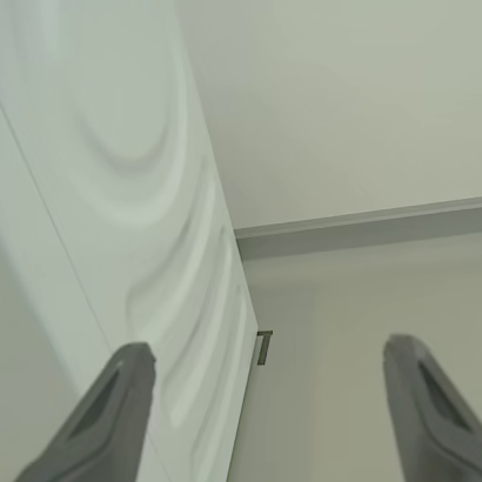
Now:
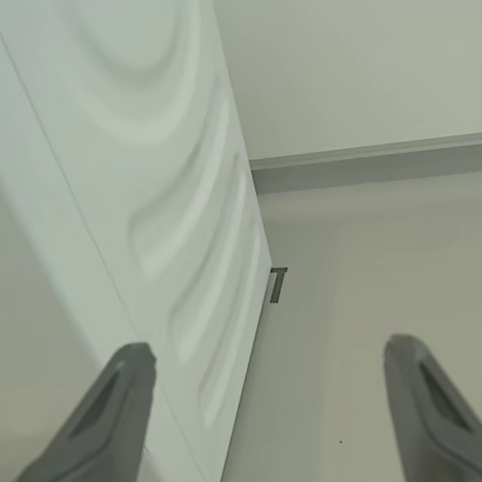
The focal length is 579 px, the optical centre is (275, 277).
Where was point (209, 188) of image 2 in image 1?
[198, 261]
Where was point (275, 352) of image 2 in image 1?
[263, 414]
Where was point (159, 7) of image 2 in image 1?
[151, 102]
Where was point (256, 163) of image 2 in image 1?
[240, 233]
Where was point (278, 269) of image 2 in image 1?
[263, 332]
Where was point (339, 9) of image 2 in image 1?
[314, 93]
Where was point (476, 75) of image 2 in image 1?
[443, 149]
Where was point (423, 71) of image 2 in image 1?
[394, 146]
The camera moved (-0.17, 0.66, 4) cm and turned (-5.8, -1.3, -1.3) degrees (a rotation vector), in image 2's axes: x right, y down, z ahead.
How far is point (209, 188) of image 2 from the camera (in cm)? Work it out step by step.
Same point in image 1: (198, 261)
Lens distortion: small
Corrected for the turn = (198, 261) rotated by (5.8, 1.3, 1.3) degrees = (212, 200)
Disparity in y = 200 − 188 = 12 px
Pixels from centre = 200 − 277 = -77 px
Depth = (focal length × move down − pixels from centre × move ahead) / disparity = (579 × 0.66 − (-77) × 4) / 12 = (382.14 − (-308)) / 12 = 690.14 / 12 = 57.5 cm
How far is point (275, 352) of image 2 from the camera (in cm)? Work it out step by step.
Same point in image 1: (263, 414)
Lens distortion: small
Corrected for the turn = (263, 414) rotated by (5.8, 1.3, 1.3) degrees = (274, 353)
Disparity in x = 274 − 275 = -1 px, too small to triangulate
Depth ≈ 72.8 cm
